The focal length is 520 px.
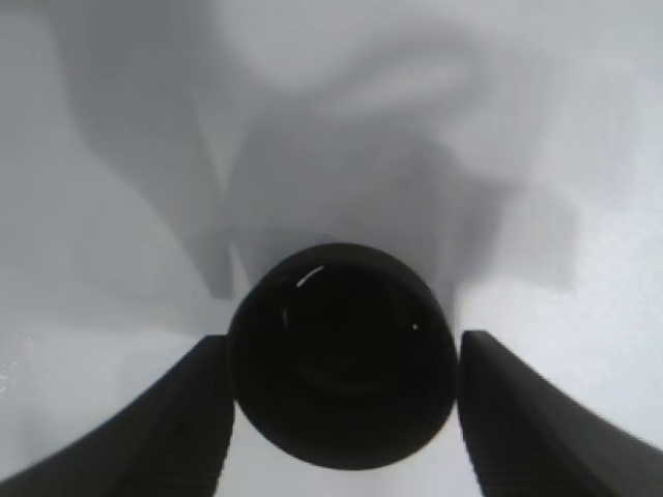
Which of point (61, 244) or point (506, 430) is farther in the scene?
point (61, 244)

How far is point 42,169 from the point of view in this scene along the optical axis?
0.14 metres

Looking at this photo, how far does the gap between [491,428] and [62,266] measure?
120 mm

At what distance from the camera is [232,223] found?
0.462 ft

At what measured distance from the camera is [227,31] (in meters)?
0.13

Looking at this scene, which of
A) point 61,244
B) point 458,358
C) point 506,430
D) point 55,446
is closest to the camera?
point 506,430

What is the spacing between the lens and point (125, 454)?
0.234ft

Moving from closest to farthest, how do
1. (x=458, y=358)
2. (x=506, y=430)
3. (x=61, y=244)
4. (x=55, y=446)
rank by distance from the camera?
(x=506, y=430)
(x=458, y=358)
(x=61, y=244)
(x=55, y=446)

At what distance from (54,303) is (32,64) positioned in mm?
66

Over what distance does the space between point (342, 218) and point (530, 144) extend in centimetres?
5.1

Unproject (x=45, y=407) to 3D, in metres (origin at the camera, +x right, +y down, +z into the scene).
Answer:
(-0.089, 0.055, 0.163)

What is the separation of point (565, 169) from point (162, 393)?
106 mm

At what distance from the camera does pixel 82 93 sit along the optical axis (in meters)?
0.13

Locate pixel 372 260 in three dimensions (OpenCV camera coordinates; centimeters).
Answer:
(1.1, 0.8, 13.5)

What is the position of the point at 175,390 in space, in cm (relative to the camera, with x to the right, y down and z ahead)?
(-2.7, 2.8, 9.0)

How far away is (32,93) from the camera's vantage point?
0.13 m

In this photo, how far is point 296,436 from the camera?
129mm

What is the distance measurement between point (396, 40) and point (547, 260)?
6.9cm

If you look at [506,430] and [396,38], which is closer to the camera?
[506,430]

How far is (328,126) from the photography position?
0.433 ft

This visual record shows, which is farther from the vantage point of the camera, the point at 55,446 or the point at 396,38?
the point at 55,446

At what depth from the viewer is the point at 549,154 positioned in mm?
131

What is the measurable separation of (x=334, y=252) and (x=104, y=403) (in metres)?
0.09
